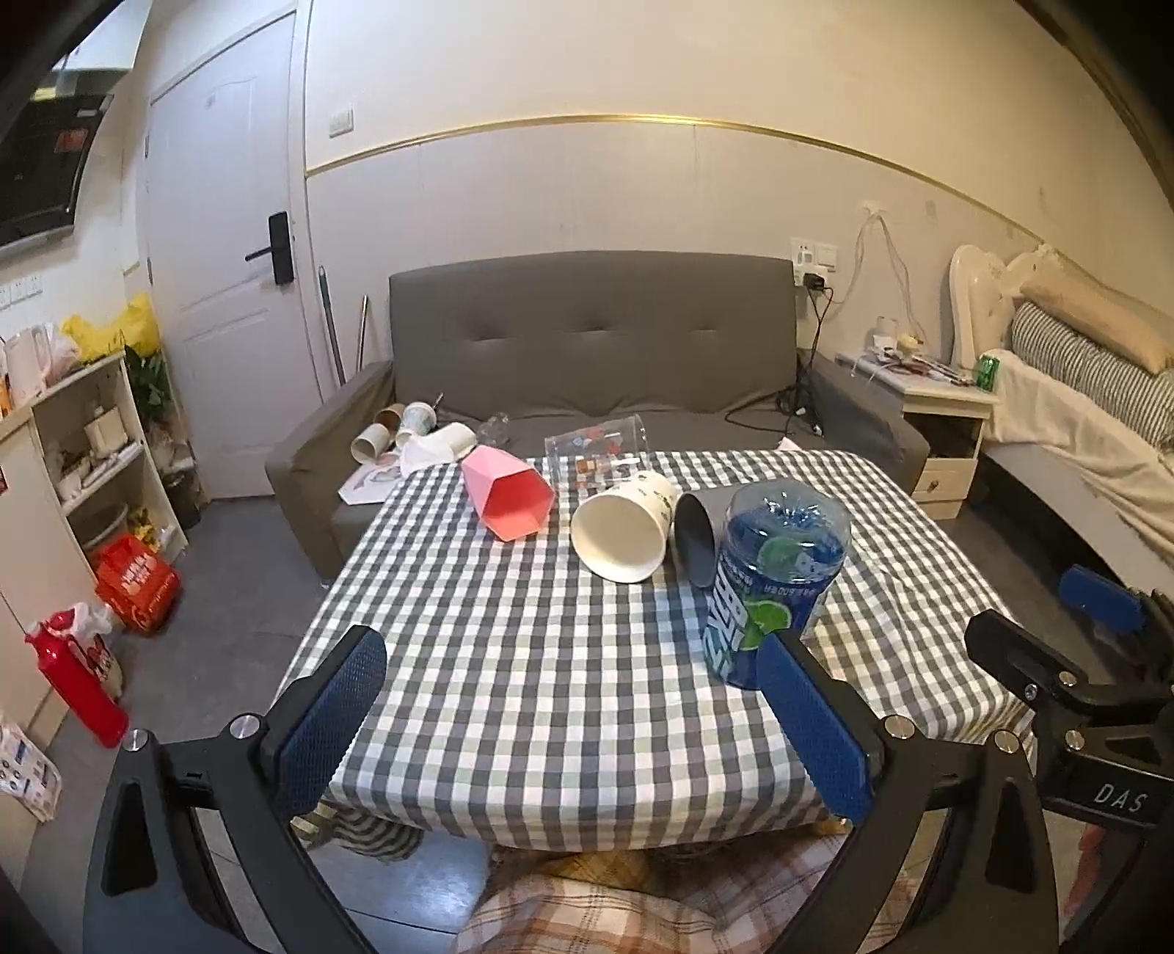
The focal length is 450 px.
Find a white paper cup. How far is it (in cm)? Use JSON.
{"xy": [623, 527], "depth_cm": 32.4}
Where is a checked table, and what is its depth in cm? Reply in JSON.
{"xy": [556, 660], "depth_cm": 27.4}
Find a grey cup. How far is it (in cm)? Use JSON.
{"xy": [695, 536], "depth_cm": 33.5}
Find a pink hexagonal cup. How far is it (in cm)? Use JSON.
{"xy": [511, 497], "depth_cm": 37.9}
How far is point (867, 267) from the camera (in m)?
1.089
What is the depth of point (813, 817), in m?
0.199
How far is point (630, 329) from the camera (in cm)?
114.0
